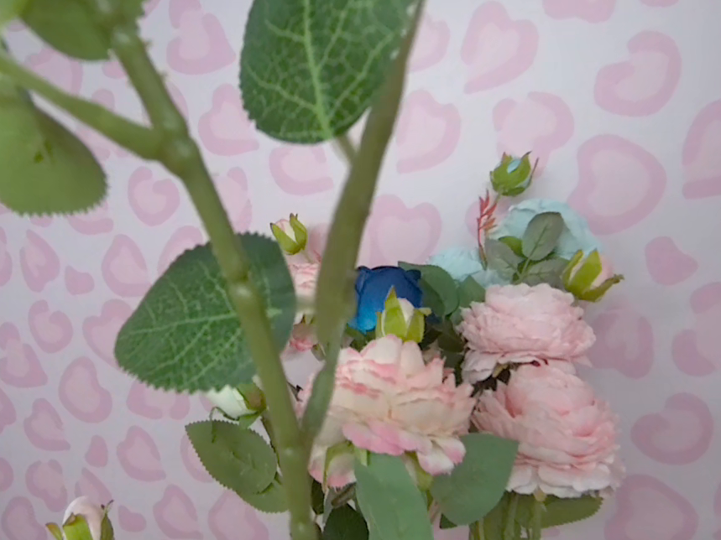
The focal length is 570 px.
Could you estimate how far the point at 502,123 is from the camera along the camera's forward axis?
0.487 m

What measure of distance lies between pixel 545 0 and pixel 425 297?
0.247 meters

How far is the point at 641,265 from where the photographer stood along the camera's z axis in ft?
1.563

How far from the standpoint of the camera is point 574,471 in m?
0.284

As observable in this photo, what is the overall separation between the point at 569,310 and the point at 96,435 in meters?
0.526

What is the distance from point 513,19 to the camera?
1.562 feet

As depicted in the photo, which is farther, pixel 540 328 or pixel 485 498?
pixel 540 328

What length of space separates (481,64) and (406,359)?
331 millimetres

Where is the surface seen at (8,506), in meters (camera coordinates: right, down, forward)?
(-0.445, 0.281, 0.654)

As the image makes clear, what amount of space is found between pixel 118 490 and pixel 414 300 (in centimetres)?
45.4

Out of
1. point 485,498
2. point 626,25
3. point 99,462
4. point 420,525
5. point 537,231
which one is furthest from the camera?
point 99,462

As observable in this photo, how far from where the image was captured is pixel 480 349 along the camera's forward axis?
34.9 cm

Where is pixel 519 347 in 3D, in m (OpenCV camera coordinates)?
(0.088, 0.042, 0.328)

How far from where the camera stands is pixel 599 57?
466mm

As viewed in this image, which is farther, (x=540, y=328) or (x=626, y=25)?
(x=626, y=25)

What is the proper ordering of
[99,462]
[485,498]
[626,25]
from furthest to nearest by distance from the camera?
[99,462]
[626,25]
[485,498]

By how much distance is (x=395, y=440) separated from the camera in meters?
0.204

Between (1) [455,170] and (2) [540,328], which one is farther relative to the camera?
(1) [455,170]

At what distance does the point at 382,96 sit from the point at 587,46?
0.441m

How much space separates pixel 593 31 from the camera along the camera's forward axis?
1.524ft

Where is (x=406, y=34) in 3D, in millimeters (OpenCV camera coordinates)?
(6, -31, 82)

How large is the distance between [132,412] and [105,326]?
3.71 inches

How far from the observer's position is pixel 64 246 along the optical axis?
59.0cm
